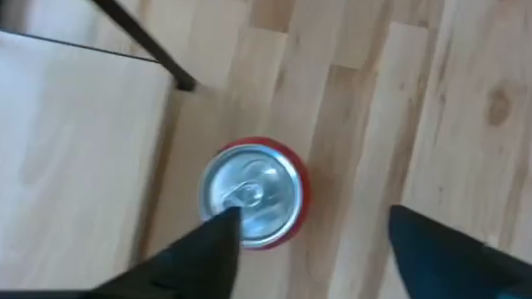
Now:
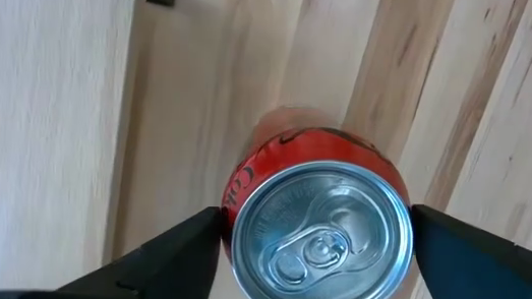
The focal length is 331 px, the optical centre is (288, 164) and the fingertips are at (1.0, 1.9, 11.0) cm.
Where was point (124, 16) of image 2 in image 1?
[160, 99]
